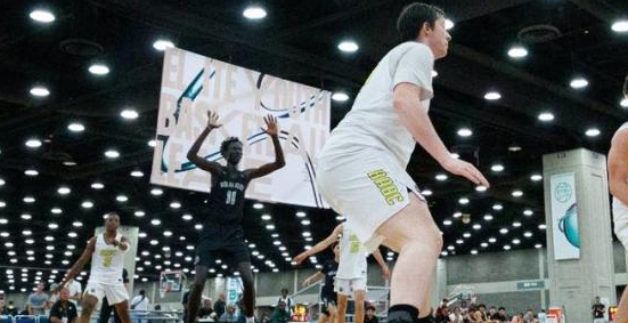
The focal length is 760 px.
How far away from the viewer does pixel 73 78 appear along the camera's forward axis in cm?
1627

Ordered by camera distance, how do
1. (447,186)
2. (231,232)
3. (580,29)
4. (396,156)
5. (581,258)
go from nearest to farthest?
(396,156) → (231,232) → (580,29) → (581,258) → (447,186)

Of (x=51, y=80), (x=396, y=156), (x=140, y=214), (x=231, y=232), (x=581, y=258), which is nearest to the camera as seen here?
(x=396, y=156)

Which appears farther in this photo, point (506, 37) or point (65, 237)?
point (65, 237)

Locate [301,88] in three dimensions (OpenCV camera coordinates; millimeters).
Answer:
(-206, -1236, 12936)

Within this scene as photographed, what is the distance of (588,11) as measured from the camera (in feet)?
41.4

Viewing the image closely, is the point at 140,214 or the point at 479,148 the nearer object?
the point at 479,148

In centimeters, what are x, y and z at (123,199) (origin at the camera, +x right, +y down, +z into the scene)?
(-743, 145, 3076)

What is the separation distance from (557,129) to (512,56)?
547 cm

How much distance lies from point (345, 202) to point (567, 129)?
16795 mm

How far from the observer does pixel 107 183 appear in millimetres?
27392

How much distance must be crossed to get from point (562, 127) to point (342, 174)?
1634 cm

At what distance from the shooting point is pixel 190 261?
183ft

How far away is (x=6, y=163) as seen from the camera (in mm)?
24456

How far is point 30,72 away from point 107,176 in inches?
416

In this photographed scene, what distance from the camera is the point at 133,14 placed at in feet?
41.2

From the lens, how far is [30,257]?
53.4m

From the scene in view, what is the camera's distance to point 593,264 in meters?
19.3

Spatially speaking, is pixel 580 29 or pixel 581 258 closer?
pixel 580 29

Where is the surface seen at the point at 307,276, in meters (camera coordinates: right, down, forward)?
(-0.47, 8.65, 58.33)

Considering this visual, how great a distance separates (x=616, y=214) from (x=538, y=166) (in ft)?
69.0

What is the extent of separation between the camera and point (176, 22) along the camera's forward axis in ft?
41.0

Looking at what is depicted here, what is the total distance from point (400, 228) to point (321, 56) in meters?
11.5
